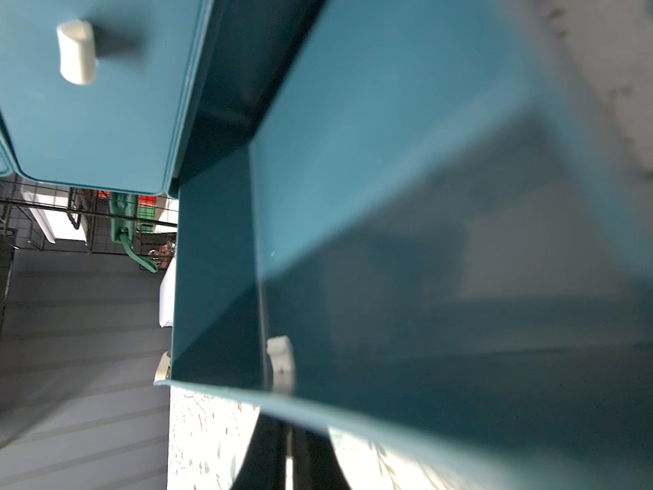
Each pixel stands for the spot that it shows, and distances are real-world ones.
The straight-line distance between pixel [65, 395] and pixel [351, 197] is 68.8 cm.
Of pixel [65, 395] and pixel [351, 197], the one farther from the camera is pixel [65, 395].
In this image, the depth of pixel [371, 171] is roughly 10.1 cm.
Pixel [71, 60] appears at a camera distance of 8.0 cm.
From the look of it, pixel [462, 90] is 7.4 cm from the camera.
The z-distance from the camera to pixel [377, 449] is 11.8 cm.
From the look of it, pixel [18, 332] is 44.2 cm from the camera.
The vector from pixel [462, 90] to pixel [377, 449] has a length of 12.4 cm.
